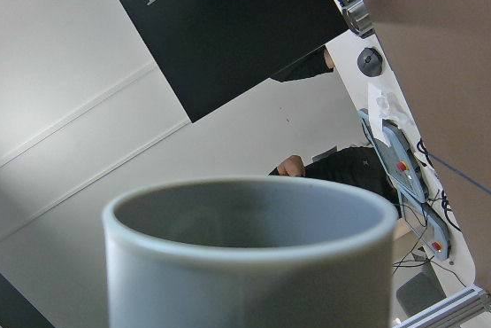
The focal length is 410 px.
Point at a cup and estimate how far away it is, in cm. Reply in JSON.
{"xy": [247, 280], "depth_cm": 9.2}
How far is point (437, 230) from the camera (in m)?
1.303
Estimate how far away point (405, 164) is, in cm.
120.0
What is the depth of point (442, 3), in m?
0.477
